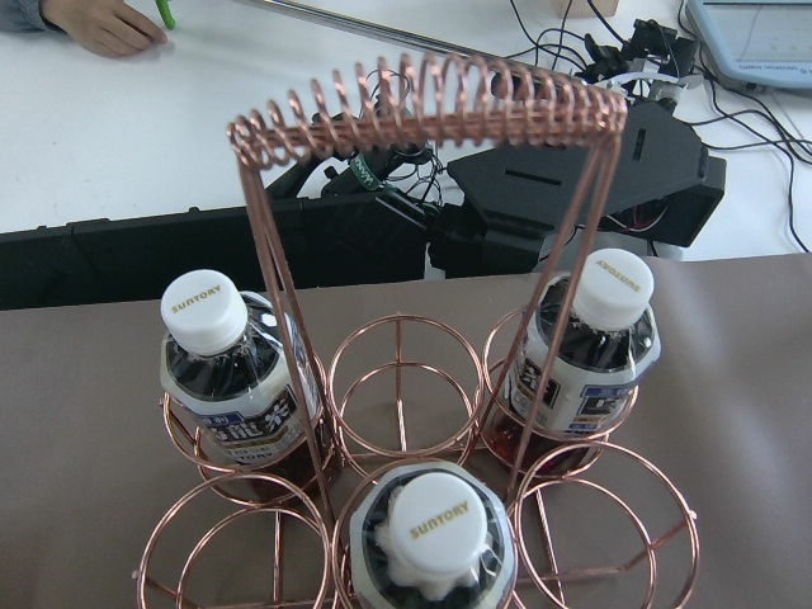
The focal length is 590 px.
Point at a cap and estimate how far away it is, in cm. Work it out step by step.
Pixel: (204, 311)
Edge pixels: (185, 274), (222, 349)
Span in the image = √((222 − 185)² + (349 − 274)²) = 84 px
Physical span ≈ 3.4 cm
Distance from the camera = focal length × physical span / span in the image = 590 × 3.4 / 84 = 23.9 cm
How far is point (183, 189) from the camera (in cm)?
69.8
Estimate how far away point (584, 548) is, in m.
0.383
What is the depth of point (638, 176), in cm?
54.1
